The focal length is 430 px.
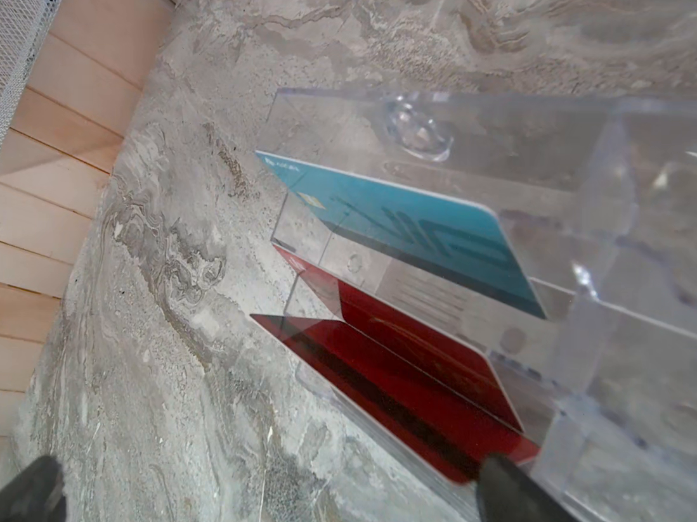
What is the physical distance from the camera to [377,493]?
0.629ft

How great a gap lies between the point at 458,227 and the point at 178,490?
25.7 centimetres

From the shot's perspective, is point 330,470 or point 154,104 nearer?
point 330,470

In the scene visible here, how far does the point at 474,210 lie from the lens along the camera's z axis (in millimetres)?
93

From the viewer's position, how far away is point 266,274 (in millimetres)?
270

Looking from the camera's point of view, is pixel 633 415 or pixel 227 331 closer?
pixel 633 415

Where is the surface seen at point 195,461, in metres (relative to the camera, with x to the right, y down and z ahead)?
(-0.099, 0.120, 0.264)

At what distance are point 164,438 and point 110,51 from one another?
1.641 feet

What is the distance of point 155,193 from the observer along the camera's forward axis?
1.321 ft

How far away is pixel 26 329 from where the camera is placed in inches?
20.93

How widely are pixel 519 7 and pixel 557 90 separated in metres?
0.050

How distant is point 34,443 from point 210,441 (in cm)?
32.1

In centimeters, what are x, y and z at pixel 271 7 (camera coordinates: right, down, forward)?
(-7.1, -21.2, 36.1)

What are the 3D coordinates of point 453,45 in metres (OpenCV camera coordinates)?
(0.052, -0.106, 0.230)

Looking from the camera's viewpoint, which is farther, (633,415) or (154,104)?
(154,104)

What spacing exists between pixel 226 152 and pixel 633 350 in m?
0.290

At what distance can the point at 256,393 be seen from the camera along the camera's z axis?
24.8cm

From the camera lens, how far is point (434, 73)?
23.3 centimetres

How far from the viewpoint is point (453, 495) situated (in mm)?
176

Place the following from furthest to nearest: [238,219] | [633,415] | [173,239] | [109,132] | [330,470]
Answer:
[109,132] > [173,239] > [238,219] > [330,470] > [633,415]

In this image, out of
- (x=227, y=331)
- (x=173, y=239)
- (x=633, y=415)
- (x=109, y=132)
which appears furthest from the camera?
(x=109, y=132)

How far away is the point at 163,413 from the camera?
297 millimetres
